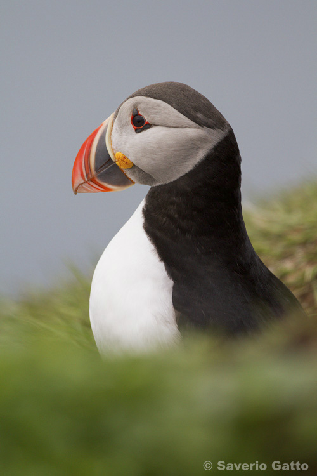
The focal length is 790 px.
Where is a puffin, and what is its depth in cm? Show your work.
Location: (174, 226)
Endpoints: (149, 85), (191, 329)
Apparent size = sqrt((191 - 149)^2 + (329 - 85)^2) = 248 px
Physical size: about 12.1 cm
Distance from the camera = focal length * physical size / apparent size = 790 * 12.1 / 248 = 38.5 cm
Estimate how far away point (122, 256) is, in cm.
39.6
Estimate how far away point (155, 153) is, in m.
0.390
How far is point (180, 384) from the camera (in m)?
0.239
